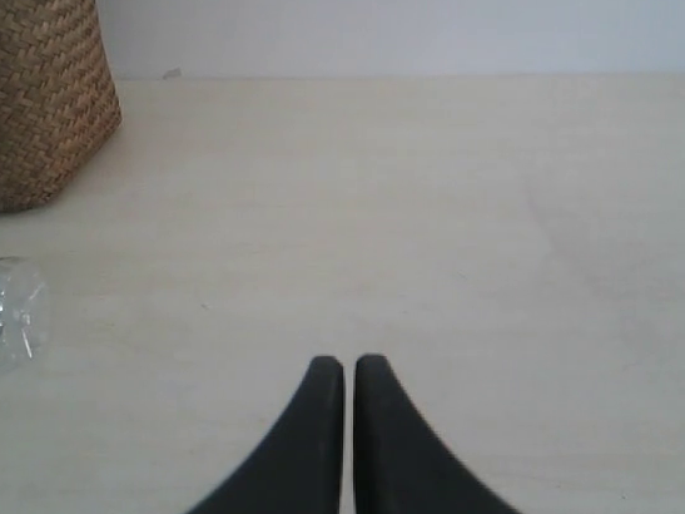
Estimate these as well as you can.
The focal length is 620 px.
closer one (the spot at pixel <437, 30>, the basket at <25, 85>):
basket at <25, 85>
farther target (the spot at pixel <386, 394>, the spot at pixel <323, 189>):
spot at pixel <323, 189>
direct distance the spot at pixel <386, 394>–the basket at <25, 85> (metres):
0.431
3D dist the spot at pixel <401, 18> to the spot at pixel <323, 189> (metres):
0.253
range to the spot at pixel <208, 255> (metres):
0.437
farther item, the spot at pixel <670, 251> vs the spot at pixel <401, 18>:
spot at pixel <401, 18>
